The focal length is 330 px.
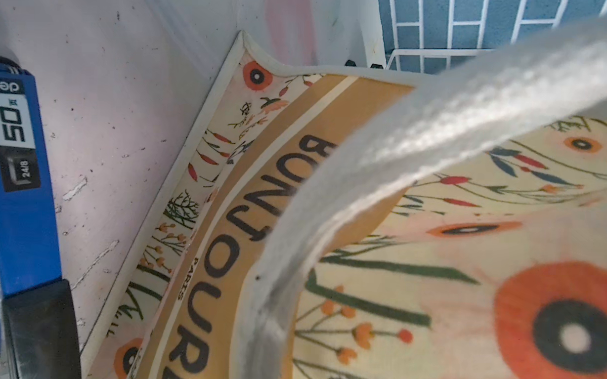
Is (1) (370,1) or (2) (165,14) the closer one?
(2) (165,14)

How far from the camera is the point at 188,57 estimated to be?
0.745 ft

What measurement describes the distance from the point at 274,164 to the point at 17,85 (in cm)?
12.5

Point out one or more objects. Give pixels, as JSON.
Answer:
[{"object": "grocery bag", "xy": [515, 291]}, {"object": "white strap", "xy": [414, 131]}]

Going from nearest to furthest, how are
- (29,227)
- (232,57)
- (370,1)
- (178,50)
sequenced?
(29,227), (178,50), (232,57), (370,1)

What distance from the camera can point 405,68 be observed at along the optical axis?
63.8 centimetres

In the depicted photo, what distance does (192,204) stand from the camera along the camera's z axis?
0.795 feet

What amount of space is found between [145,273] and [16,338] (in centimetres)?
11.0

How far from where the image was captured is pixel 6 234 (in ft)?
0.37

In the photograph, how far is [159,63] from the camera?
0.683 feet

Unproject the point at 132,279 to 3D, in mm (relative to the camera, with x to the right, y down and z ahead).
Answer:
(-123, 60, 219)

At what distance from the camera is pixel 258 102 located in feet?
0.86

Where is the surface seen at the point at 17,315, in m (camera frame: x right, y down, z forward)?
(-0.114, 0.046, 0.115)

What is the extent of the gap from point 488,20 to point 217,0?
42.7 centimetres

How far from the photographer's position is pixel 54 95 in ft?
0.51

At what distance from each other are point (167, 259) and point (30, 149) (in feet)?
0.42

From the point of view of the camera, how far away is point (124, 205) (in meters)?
0.20

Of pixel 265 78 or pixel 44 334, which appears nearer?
pixel 44 334
